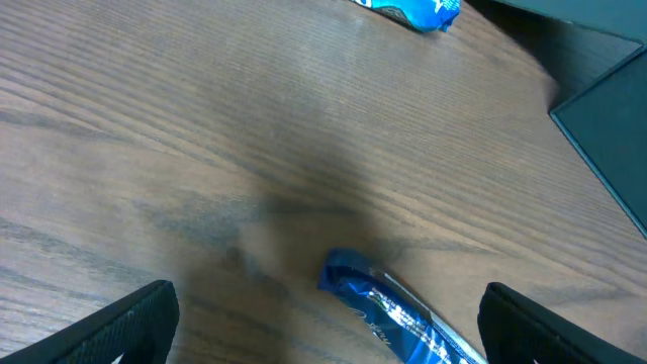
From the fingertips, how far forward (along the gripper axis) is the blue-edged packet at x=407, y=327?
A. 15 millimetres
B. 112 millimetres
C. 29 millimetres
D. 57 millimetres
D
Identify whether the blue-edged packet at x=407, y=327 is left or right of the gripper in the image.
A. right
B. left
A
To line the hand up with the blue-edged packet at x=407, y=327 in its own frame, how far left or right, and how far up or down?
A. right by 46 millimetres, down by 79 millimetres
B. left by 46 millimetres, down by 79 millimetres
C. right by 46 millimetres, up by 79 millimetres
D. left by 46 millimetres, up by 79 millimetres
A
